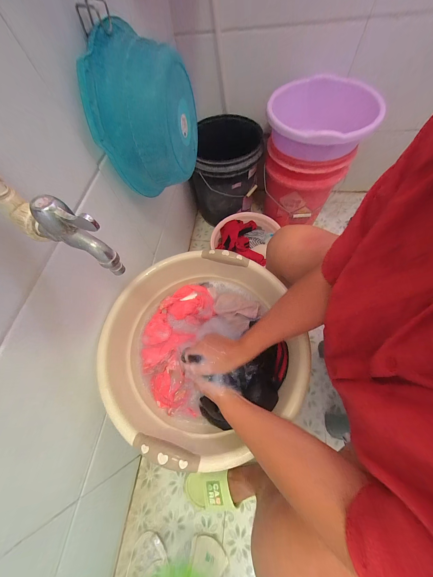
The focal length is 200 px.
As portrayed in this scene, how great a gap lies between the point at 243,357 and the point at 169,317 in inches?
9.31

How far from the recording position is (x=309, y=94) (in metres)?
0.740

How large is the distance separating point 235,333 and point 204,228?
29.87 inches

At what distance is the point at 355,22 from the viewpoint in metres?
0.586

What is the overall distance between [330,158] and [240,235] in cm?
42.1

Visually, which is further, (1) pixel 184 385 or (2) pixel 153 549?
(2) pixel 153 549

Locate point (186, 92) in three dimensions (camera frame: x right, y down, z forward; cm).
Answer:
(-6.6, -43.3, 44.8)

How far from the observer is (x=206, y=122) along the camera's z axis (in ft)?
2.872

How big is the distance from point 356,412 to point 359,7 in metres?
0.999

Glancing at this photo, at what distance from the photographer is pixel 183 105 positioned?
43.7 centimetres

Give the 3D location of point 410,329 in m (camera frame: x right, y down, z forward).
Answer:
(0.189, 0.040, 0.196)

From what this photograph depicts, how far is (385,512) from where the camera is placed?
156mm

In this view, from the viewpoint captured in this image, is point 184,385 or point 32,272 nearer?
point 32,272

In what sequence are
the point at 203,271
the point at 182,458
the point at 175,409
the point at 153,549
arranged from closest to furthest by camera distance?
the point at 182,458, the point at 175,409, the point at 203,271, the point at 153,549

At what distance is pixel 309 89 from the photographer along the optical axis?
0.724 meters

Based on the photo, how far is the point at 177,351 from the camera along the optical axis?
1.629ft

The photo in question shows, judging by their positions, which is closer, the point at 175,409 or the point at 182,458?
the point at 182,458

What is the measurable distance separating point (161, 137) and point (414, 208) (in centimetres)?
41.3

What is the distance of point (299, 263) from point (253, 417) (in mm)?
293

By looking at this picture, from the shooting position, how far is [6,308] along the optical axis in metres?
0.266

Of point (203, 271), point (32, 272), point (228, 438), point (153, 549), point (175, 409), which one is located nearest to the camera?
point (32, 272)

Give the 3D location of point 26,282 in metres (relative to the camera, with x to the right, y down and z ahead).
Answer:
(-0.261, -0.008, 0.278)

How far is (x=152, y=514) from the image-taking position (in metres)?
0.632
